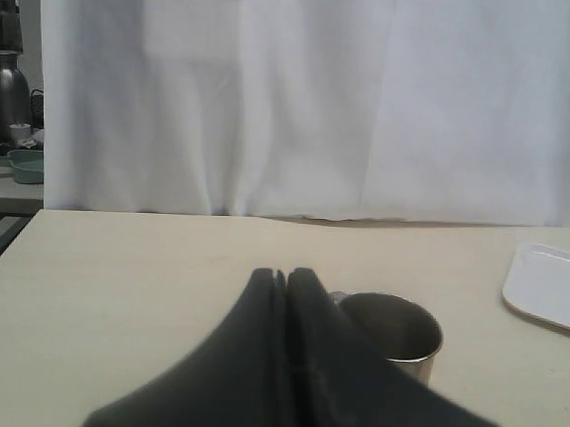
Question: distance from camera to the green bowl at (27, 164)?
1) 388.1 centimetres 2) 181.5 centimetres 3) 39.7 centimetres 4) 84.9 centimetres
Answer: 4) 84.9 centimetres

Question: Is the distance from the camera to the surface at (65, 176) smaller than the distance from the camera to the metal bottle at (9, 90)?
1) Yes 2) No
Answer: 1) Yes

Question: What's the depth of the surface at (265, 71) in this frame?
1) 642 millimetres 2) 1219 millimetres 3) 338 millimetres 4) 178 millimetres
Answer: 1) 642 millimetres

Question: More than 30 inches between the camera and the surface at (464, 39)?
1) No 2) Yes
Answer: 1) No

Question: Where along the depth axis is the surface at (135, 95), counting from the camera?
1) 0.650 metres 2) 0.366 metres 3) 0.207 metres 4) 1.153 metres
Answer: 1) 0.650 metres

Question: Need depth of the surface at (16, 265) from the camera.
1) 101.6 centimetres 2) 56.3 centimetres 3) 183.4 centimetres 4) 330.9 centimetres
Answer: 2) 56.3 centimetres

